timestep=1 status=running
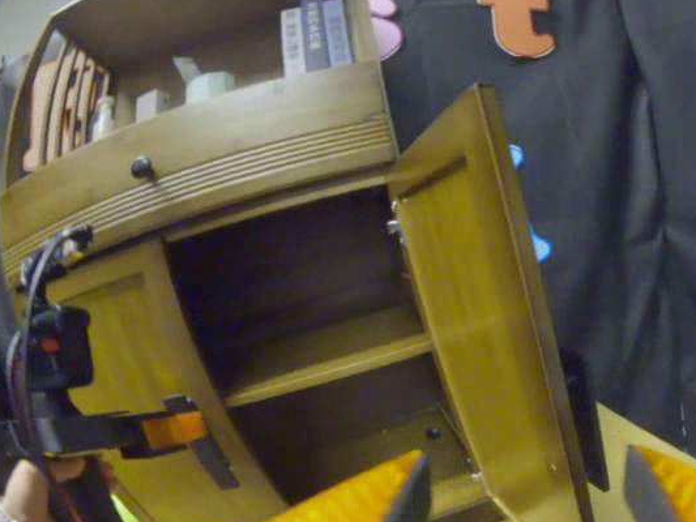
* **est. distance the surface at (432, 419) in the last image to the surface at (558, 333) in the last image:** 37.0 cm
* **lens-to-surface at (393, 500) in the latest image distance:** 10.2 cm
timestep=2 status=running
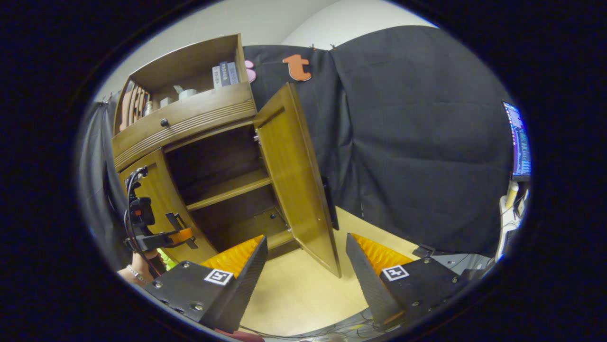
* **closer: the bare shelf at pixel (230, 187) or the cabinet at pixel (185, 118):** the cabinet
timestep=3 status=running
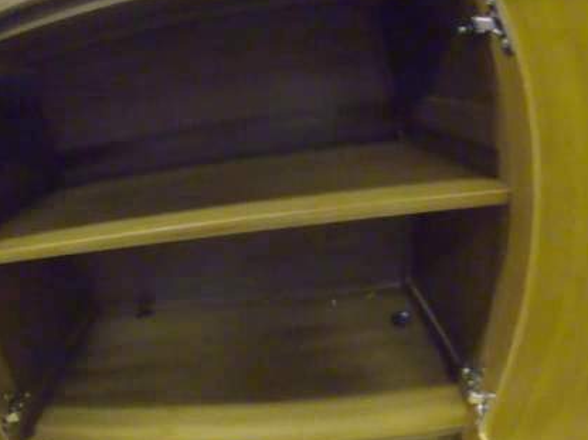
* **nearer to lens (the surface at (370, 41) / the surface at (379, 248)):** the surface at (370, 41)
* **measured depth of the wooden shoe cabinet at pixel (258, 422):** 47.5 cm
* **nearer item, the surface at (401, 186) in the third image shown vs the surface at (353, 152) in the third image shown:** the surface at (401, 186) in the third image shown
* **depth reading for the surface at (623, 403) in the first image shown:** 83.1 cm
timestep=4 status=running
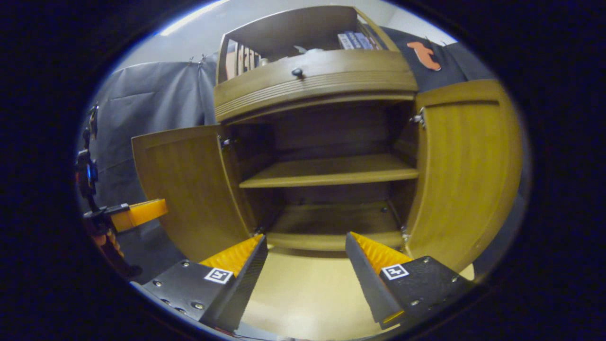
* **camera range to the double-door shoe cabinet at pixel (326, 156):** 65.1 cm
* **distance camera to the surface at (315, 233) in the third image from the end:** 31.7 cm
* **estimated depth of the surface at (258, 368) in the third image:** 57.9 cm
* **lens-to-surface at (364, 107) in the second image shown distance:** 92.1 cm
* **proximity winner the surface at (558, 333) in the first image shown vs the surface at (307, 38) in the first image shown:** the surface at (307, 38) in the first image shown
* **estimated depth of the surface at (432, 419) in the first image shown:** 75.5 cm
